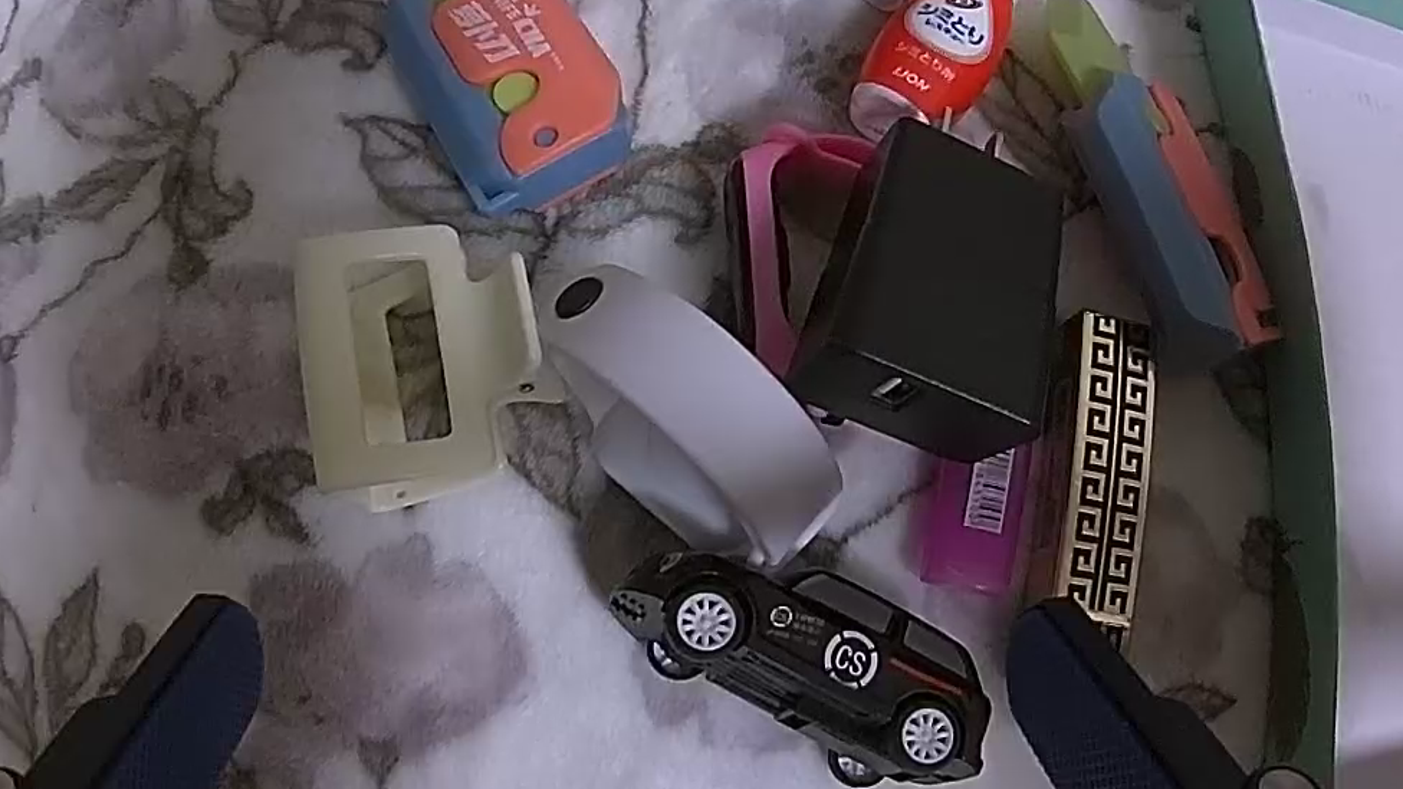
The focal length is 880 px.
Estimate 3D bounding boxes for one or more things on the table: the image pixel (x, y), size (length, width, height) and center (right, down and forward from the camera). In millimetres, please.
- blue and orange toy: [1180, 232], [66, 37, 28], [105, -35, 179] mm

